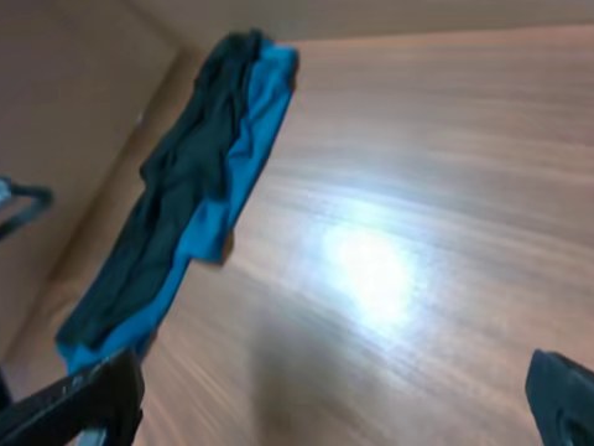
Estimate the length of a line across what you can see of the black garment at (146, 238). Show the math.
True span: about 54.2 cm
Endpoints: (84, 343), (259, 53)
Span in pixels = sqrt((259 - 84)^2 + (343 - 53)^2) = 339 px
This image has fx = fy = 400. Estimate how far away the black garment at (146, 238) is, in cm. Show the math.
Depth = focal length * true span / span in pixels = 400 * 54.2 / 339 = 64.0 cm
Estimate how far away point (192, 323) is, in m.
0.551
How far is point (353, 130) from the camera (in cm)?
53.0
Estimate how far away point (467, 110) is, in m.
0.445
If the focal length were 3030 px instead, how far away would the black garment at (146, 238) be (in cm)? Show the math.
Depth = focal length * true span / span in pixels = 3030 * 54.2 / 339 = 484.4 cm
